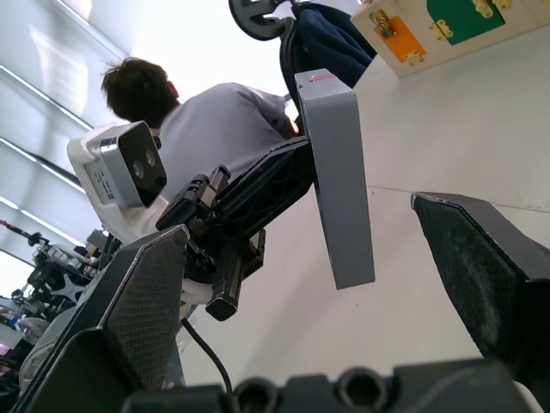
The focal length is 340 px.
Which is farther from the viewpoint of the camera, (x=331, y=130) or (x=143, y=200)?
(x=143, y=200)

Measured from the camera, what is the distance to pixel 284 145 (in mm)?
172

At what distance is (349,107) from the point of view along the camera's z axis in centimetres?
11.9

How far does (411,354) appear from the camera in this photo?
26.0cm

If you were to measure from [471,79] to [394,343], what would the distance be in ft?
1.181

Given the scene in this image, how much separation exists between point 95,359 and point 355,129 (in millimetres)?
104

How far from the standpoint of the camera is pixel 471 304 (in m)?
0.075

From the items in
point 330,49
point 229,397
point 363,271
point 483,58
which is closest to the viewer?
point 229,397

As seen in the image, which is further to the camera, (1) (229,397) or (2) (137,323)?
(2) (137,323)

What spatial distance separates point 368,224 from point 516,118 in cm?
30.4

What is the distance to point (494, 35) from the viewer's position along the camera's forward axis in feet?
1.426

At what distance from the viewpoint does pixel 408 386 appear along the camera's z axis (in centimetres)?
4.5

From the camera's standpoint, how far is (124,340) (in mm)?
65

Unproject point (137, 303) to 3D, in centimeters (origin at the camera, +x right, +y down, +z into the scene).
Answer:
(-2.9, 2.1, 7.0)

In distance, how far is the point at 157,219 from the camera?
182 millimetres

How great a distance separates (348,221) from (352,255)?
18mm

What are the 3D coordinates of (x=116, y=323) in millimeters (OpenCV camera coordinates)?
(-30, 23, 64)

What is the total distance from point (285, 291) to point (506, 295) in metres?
0.371

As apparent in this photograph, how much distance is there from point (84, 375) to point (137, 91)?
43.07 inches

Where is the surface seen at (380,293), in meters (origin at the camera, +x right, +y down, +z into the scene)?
(0.100, 0.085, 0.318)

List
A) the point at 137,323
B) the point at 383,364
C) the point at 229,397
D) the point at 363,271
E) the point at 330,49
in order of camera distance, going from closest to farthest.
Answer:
the point at 229,397
the point at 137,323
the point at 363,271
the point at 383,364
the point at 330,49

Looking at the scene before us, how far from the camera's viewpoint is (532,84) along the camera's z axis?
35.7 cm

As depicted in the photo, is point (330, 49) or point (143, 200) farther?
point (330, 49)
